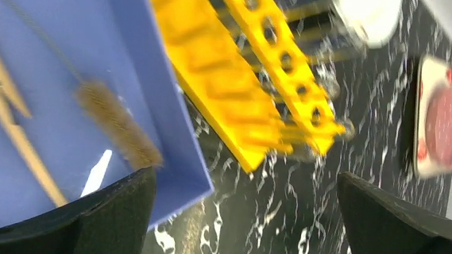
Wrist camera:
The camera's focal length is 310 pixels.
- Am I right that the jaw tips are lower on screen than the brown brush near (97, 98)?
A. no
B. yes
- B.
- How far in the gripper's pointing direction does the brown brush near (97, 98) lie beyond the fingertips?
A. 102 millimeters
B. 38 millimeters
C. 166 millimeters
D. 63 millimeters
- A.
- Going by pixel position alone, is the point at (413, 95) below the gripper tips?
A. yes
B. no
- B.
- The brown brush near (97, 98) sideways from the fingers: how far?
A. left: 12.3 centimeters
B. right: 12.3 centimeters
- A.
